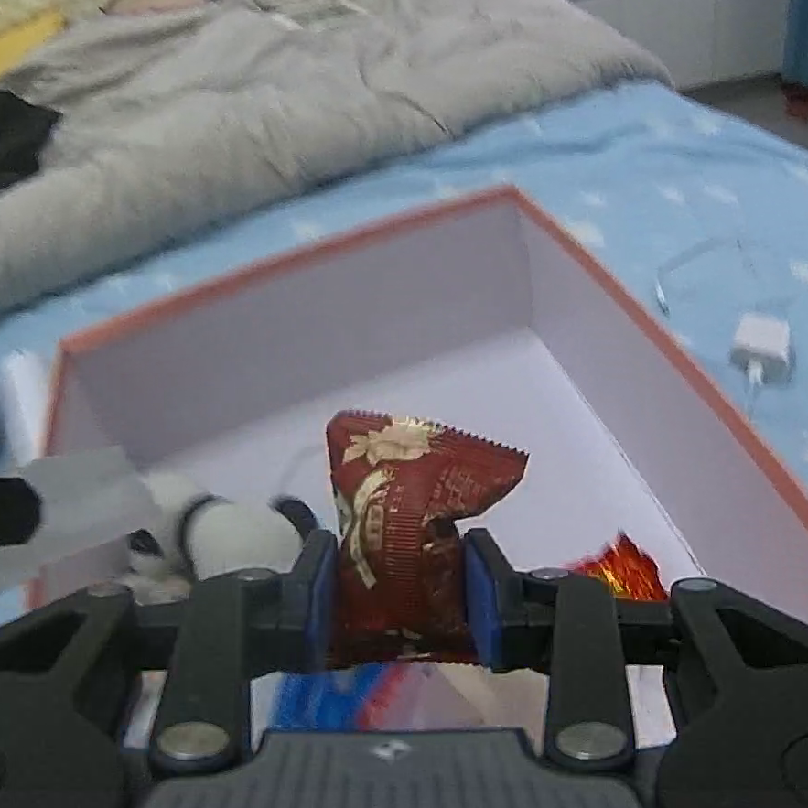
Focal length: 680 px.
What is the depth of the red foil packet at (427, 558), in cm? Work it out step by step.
Actual size ≈ 5.1 cm
Opposite edges: (425, 421), (430, 657)
Size in the image = √((430 - 425)² + (657 - 421)²) = 236 px
Distance from the camera = focal length · actual size / size in the image = 680 · 5.1 / 236 = 14.7 cm
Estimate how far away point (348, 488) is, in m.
0.141
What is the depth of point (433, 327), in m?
0.462
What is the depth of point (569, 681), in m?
0.067
